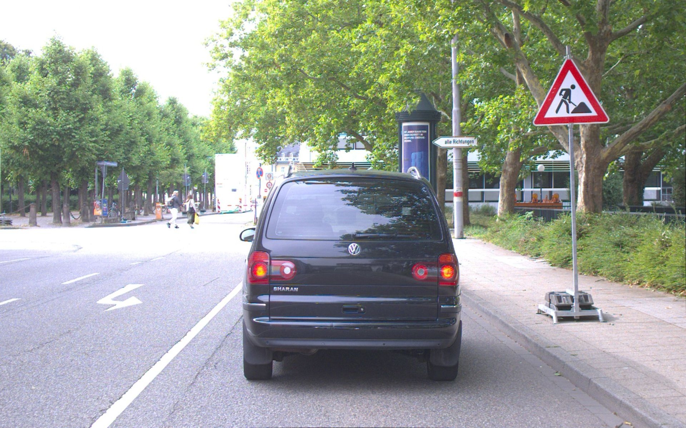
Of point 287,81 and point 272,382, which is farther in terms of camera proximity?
point 287,81

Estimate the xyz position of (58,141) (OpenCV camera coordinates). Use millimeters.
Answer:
(-14264, -3454, 61960)

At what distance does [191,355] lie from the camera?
11515 mm

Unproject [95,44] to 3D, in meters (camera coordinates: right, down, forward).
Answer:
(-14.24, -9.53, 70.96)

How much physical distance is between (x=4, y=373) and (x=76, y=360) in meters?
1.04

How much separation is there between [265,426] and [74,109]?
5548 centimetres

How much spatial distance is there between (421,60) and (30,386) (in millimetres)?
30638

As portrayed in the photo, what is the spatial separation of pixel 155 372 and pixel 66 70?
55.0 metres

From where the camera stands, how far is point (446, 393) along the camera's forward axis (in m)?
9.61

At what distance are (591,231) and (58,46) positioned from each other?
146 ft

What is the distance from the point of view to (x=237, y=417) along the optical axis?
8388 millimetres

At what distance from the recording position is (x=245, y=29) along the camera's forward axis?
46271 millimetres

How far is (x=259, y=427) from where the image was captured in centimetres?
810

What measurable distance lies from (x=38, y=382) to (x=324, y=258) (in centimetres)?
262

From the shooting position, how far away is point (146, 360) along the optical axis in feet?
36.7

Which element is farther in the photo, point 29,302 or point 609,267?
point 609,267

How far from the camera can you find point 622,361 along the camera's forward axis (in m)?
10.5

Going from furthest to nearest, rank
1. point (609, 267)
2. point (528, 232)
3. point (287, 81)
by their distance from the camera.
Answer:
point (287, 81) > point (528, 232) > point (609, 267)

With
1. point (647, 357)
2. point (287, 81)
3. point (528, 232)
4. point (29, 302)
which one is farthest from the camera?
point (287, 81)

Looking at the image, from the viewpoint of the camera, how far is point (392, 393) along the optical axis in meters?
9.53

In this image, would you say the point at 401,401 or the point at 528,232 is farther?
the point at 528,232

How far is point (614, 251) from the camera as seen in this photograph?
20.4 m

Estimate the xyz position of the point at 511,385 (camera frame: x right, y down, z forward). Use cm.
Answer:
(140, 143, 1001)
